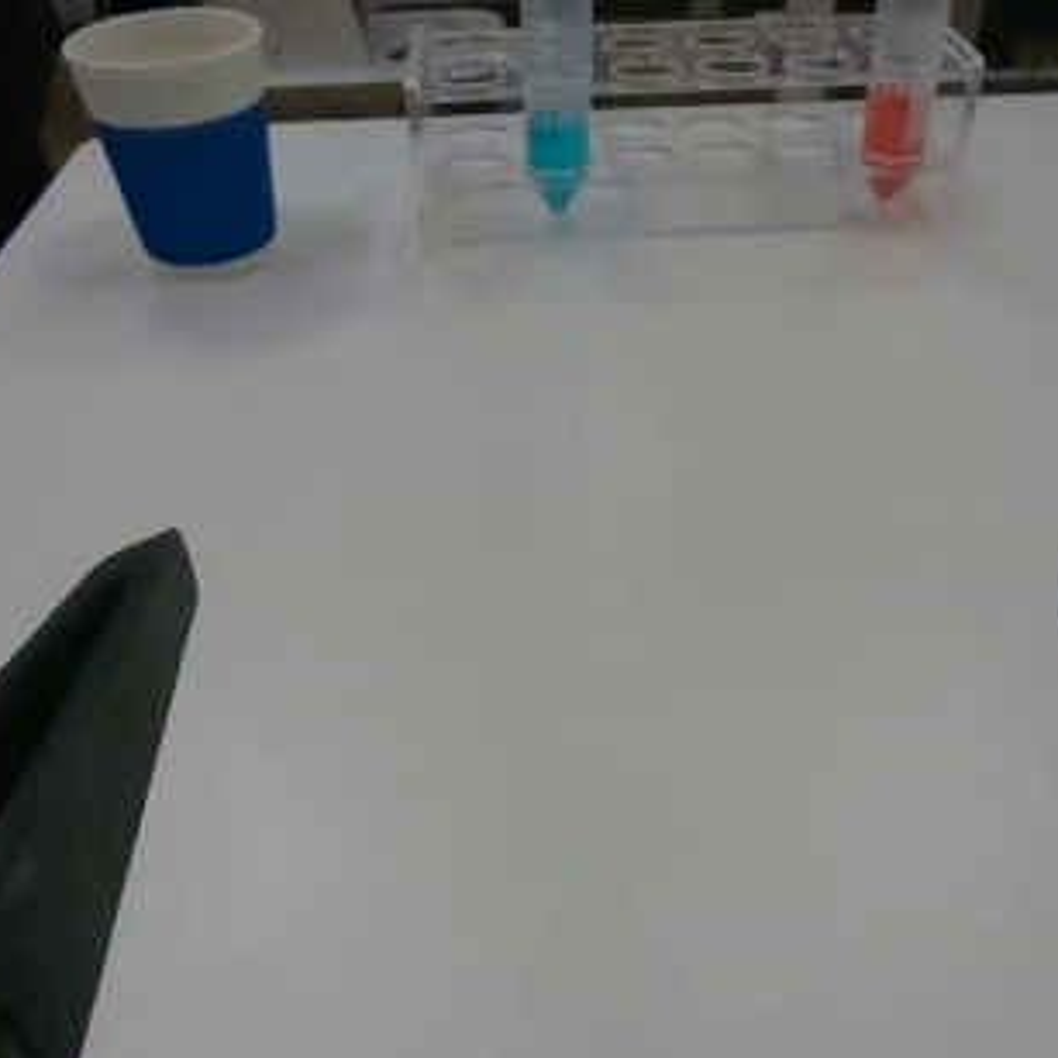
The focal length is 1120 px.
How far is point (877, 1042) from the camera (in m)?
0.232
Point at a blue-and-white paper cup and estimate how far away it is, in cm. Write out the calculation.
Location: (167, 67)
Edge pixels: (105, 146), (267, 133)
Size in pixels = √((267 − 105)² + (146 − 133)²) = 163 px
Actual size ≈ 6.4 cm
Distance = focal length × actual size ÷ size in pixels = 1120 × 6.4 ÷ 163 = 44.0 cm
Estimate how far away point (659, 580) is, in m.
0.336
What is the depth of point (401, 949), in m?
0.250
